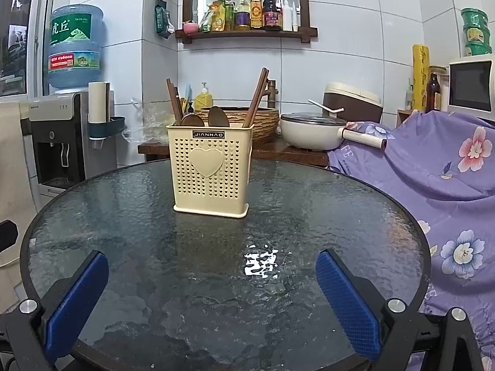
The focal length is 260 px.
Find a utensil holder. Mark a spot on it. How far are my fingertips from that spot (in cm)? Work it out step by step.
Where the fingertips would meet: pixel (213, 249), depth ~ 12.9 cm
Utensil holder: pixel (210, 171), depth ~ 43.8 cm
Forward = object depth - fingertip depth = 43.8 - 12.9 = 30.9 cm
Right of the fingertips ~ -0.1 cm
Down from the fingertips ~ -4.7 cm
Straight-line distance = sqrt(forward**2 + right**2 + down**2) = sqrt(30.9**2 + (-0.1)**2 + (-4.7)**2) = 31.3 cm
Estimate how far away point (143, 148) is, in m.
1.109
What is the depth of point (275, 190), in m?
0.586
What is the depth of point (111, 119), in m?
1.038
